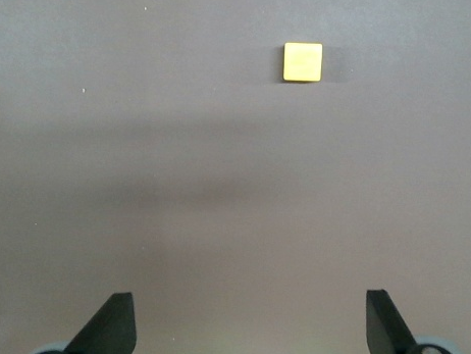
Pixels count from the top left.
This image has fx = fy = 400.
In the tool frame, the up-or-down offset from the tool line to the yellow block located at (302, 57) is 14.6 centimetres up.
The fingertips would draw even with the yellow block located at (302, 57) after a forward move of 39.4 centimetres.
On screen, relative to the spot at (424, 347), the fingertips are higher.
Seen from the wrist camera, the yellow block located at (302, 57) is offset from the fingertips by 4.9 centimetres right.
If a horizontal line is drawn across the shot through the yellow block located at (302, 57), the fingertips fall below it.
